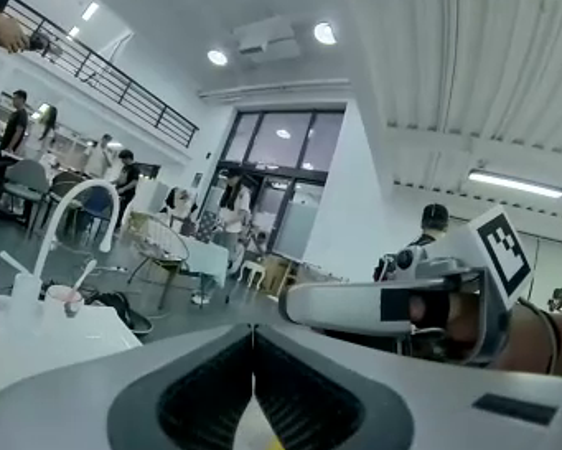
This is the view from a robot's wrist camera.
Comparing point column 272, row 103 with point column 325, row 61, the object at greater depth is point column 272, row 103.
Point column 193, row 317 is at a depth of 2.08 meters.
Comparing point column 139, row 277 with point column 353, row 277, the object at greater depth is point column 353, row 277.
